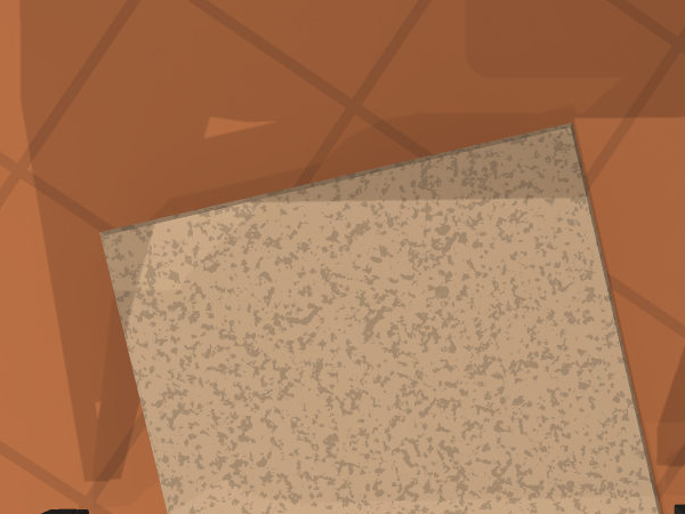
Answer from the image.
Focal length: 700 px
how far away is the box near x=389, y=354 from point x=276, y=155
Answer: 46 millimetres.
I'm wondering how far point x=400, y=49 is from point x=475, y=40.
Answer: 15 millimetres.
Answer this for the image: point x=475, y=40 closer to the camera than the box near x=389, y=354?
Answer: Nope.
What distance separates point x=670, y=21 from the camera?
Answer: 140 millimetres.
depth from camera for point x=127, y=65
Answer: 136 millimetres.
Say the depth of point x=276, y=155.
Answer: 138 millimetres.
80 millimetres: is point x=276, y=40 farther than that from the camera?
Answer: Yep.
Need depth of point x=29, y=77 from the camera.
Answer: 136 millimetres.
